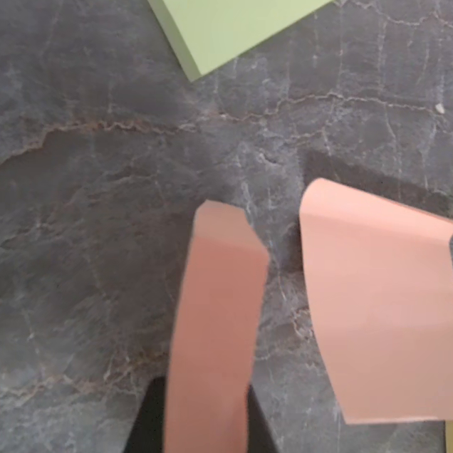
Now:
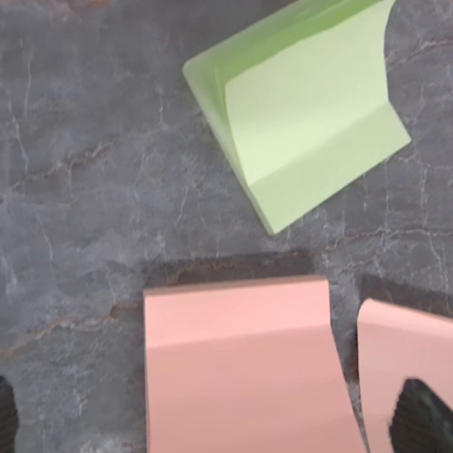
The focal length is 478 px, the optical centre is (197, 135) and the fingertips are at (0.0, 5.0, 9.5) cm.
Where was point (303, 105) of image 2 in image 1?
out of view
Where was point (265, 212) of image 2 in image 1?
[187, 45]
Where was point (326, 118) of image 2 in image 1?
out of view
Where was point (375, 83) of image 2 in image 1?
out of view
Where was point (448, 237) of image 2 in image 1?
[404, 110]
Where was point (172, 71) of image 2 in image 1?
out of view
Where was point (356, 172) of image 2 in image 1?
[313, 4]
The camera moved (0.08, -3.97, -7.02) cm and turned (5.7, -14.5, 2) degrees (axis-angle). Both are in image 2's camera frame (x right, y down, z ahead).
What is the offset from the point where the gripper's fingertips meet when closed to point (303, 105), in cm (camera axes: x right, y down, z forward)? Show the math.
Same point in image 1: out of view, so can't triangulate
Estimated depth ≈ 18.7 cm
Right of the camera = (x - centre x) × depth / focal length = (303 - 197) × 18.7 / 478 = 4.1 cm
Down from the camera = (y - centre y) × depth / focal length = (105 - 135) × 18.7 / 478 = -1.2 cm
Offset = (right, down, depth) - fingertips = (4.1, -1.2, 18.7) - (0.0, 5.0, 9.5) = (4.1, -6.2, 9.2) cm
Would the fingertips close on that exact spot? no
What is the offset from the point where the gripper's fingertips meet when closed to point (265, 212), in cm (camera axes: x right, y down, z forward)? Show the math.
Same point in image 1: (187, 45)
Lens distortion: small
With the camera's turn undone = (187, 45) rotated by (-5.7, 14.5, -2) degrees = (307, 90)
Shift in y = 90 - 212 = -122 px
Pixels from centre = 90 - 135 = -45 px
Depth = (focal length × move down - pixels from centre × move ahead) / shift = (478 × (-3.97) - (-45) × (-7.02)) / (-122) = (-1897.66 - 315.9) / (-122) = -2213.56 / (-122) = 18.1 cm
Right of the camera ≈ 2.6 cm
Down from the camera ≈ 2.7 cm
Offset = (right, down, depth) - fingertips = (2.6, 2.7, 18.1) - (0.0, 5.0, 9.5) = (2.6, -2.3, 8.6) cm
Would the fingertips close on that exact spot? no
